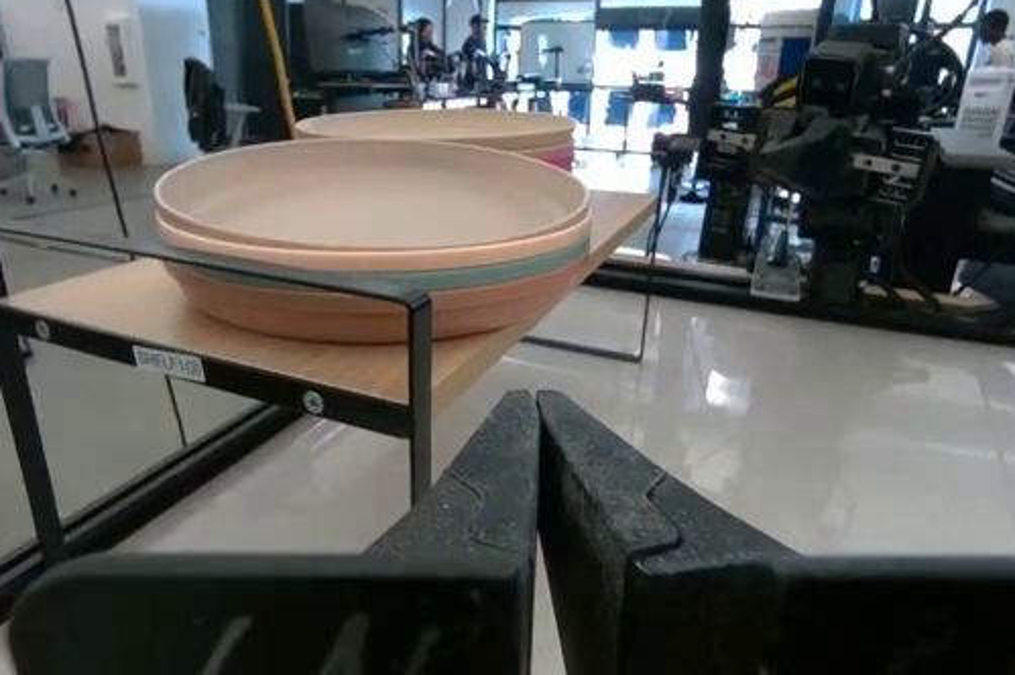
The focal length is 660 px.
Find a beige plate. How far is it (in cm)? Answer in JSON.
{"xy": [344, 196], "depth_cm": 33.2}
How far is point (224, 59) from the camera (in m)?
4.92
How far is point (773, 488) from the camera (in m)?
0.41
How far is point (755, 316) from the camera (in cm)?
69.4
